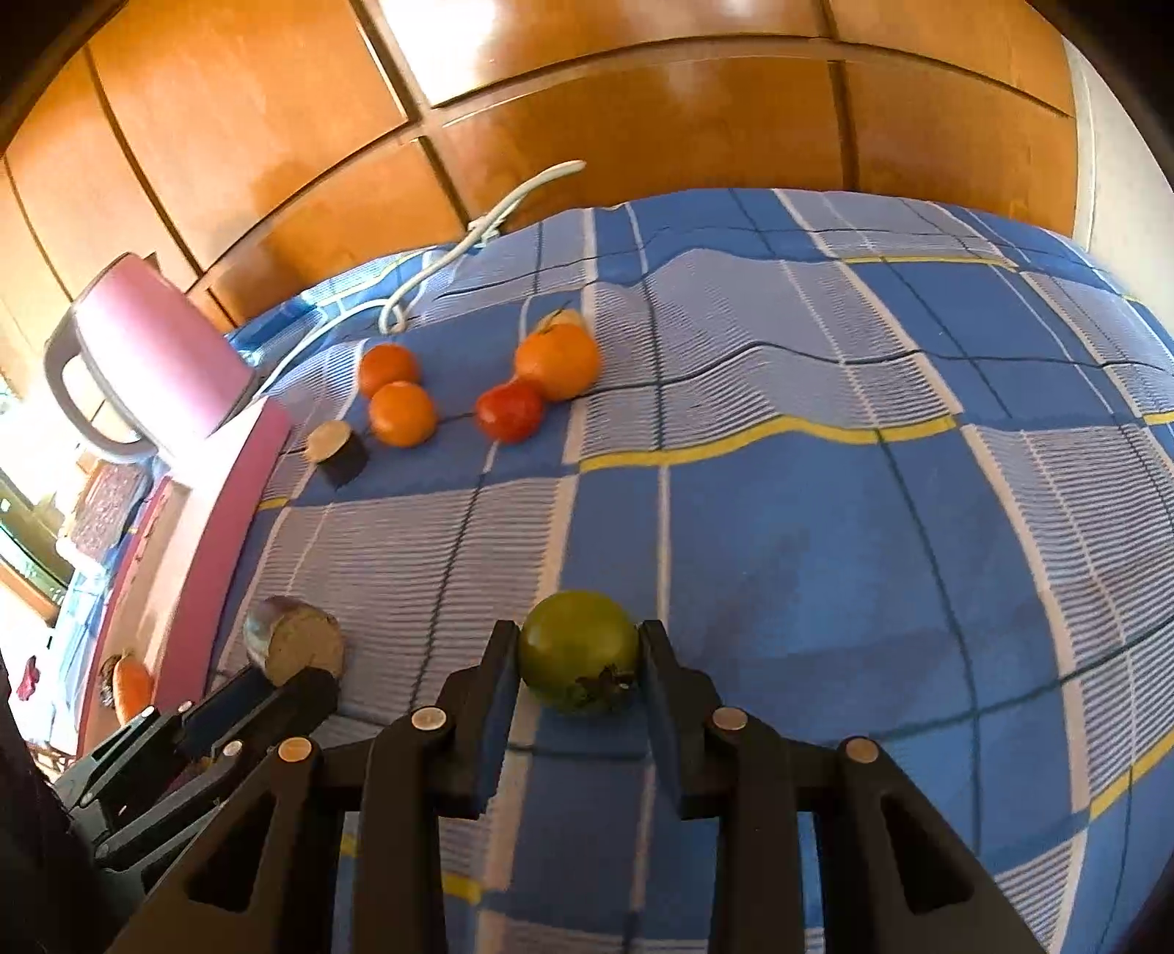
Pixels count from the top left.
Query: Measure how far the green tomato seen at (580, 647) and the red tomato seen at (507, 412) are from each other.
Result: Around 4.7 inches
Query: How wide does the green tomato seen at (580, 647) measure?
Result: Around 1.2 inches
Query: open gripper how much for the red tomato seen at (507, 412)?
Result: Around 1.2 inches
Query: Along the viewing direction, how far away is the red tomato seen at (507, 412)?
Result: Around 7.5 inches
Query: Tell me the distance from the camera to the green tomato seen at (580, 647).
Result: Around 4.1 inches
